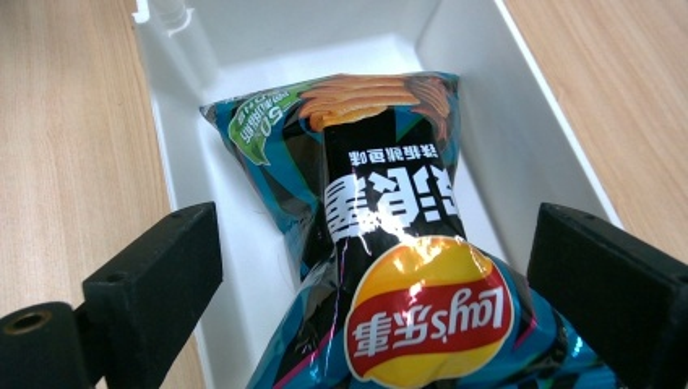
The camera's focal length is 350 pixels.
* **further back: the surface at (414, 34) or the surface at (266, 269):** The surface at (414, 34)
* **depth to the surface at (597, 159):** 0.268 meters
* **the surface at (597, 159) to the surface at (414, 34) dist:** 0.170 meters
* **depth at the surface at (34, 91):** 0.237 meters
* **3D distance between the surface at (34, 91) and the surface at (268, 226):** 0.184 meters
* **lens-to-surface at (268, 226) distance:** 0.226 meters
